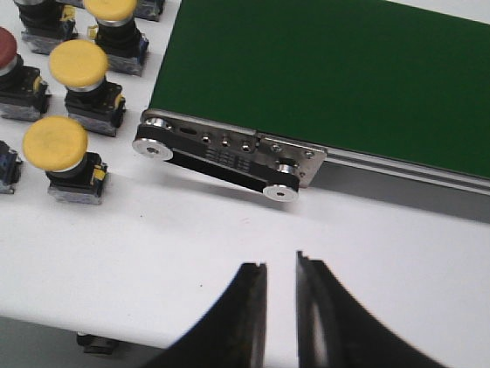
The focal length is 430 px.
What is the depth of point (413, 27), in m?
0.359
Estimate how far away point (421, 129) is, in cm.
32.1
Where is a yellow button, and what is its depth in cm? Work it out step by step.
Location: (55, 142)
Opposite edges: (55, 116), (55, 170)
Span in the image = 170 − 116 = 54 px
Actual span ≈ 3.6 cm
Distance from the camera = focal length × actual span ÷ span in the image = 430 × 3.6 ÷ 54 = 28.7 cm
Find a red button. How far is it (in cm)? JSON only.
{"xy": [9, 45], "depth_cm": 29.2}
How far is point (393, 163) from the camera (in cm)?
31.1
